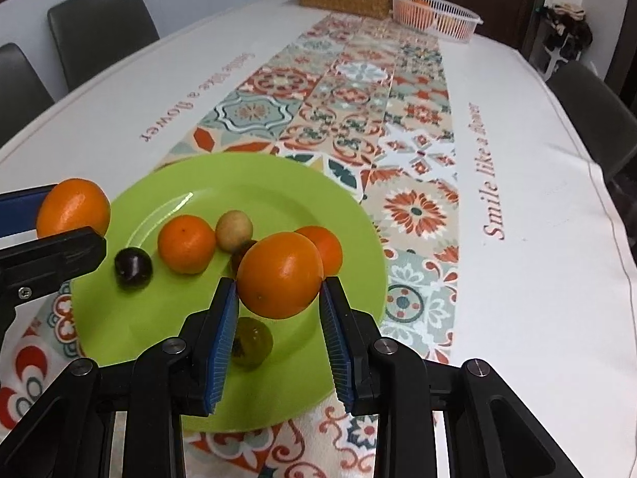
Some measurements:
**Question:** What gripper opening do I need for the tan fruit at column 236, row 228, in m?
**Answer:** 0.027

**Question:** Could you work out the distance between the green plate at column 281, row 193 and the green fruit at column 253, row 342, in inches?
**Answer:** 5.1

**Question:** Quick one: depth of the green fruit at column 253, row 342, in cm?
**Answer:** 15.9

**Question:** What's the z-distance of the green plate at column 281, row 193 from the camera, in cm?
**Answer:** 25.7

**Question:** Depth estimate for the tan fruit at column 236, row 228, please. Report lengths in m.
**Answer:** 0.214

